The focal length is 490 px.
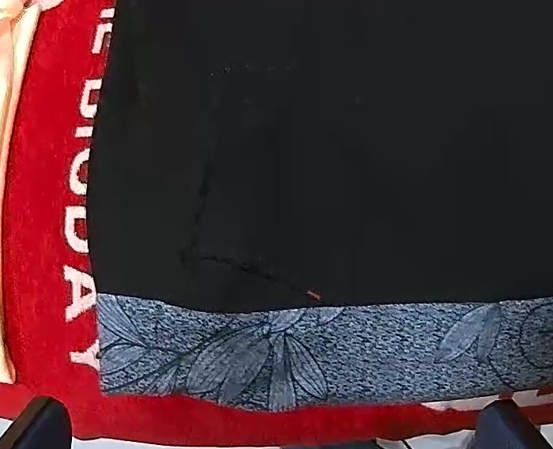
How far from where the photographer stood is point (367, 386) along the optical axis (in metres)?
0.266

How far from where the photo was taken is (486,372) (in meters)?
0.269

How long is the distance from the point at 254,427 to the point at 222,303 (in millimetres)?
106

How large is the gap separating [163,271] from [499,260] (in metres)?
0.197

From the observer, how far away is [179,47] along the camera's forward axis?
0.995 ft

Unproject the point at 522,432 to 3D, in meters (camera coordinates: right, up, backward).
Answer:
(0.053, -0.044, -0.088)

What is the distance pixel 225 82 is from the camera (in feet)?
0.986

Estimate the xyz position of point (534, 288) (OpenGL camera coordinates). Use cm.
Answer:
(15.9, -3.7, -27.0)

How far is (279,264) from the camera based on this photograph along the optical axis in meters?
0.274

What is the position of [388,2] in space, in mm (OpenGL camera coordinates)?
(80, 160, -318)

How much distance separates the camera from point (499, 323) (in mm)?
273

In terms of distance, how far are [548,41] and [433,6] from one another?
89 mm

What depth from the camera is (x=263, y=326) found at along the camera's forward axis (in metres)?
0.272

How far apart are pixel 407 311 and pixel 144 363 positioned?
0.510 ft

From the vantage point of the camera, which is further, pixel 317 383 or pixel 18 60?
pixel 18 60

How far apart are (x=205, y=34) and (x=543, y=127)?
232 mm

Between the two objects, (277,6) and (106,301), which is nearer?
(106,301)

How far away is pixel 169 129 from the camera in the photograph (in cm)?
27.4

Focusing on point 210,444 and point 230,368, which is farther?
point 210,444

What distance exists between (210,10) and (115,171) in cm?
13.5

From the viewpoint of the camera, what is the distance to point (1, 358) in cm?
30.0
